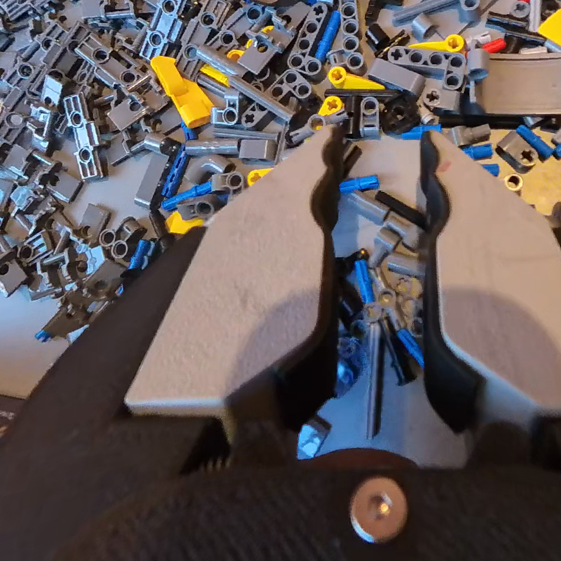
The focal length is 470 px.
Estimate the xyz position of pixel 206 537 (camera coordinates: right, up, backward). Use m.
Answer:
(-0.006, -0.024, -0.057)

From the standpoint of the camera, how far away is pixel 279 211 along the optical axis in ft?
0.328

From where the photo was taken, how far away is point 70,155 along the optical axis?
0.235 metres

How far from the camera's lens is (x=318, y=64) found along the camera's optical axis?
18.3 centimetres

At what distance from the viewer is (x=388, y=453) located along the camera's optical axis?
0.597 ft

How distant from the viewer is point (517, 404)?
0.208ft

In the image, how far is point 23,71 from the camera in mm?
235

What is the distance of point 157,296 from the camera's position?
88 mm

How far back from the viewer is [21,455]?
72 millimetres

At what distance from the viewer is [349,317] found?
0.182 meters
